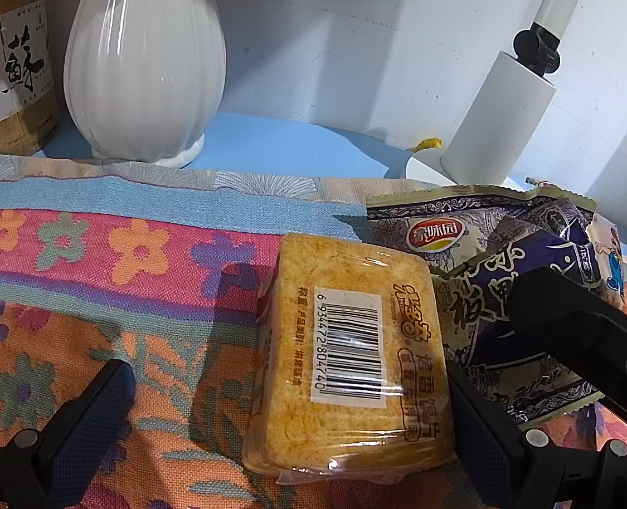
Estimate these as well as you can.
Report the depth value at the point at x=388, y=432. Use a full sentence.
In this image, the depth of the point at x=388, y=432 is roughly 80 mm.
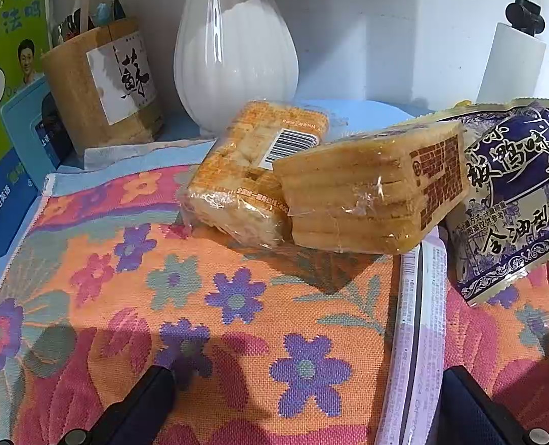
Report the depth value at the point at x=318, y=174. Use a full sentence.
In this image, the depth of the point at x=318, y=174 is roughly 104 mm.
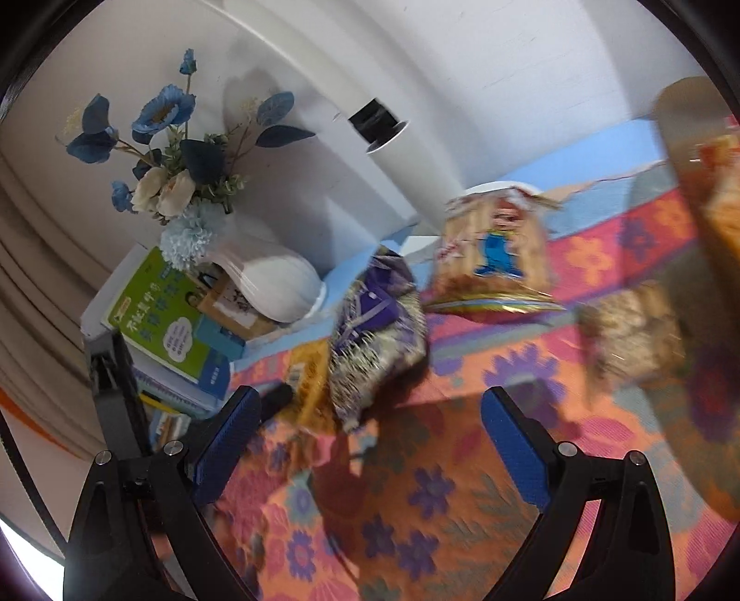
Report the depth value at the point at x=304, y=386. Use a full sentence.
In this image, the depth of the point at x=304, y=386 is roughly 214 mm.
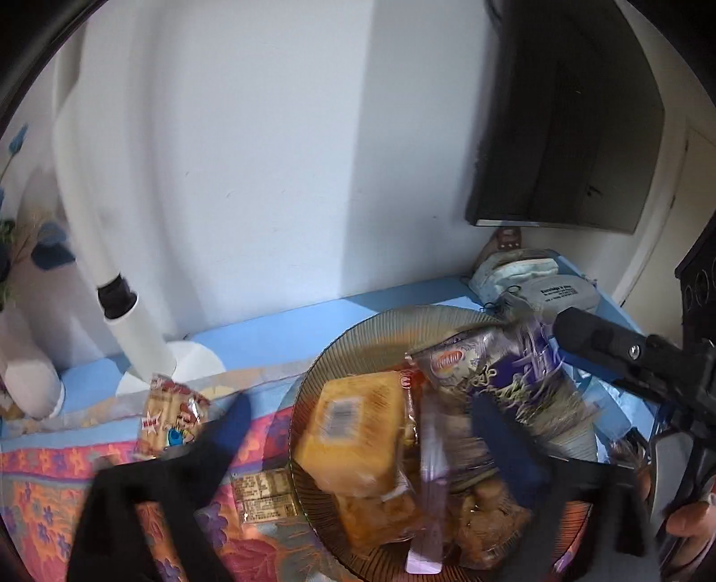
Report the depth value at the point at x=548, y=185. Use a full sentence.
In this image, the depth of the point at x=548, y=185 is roughly 253 mm.
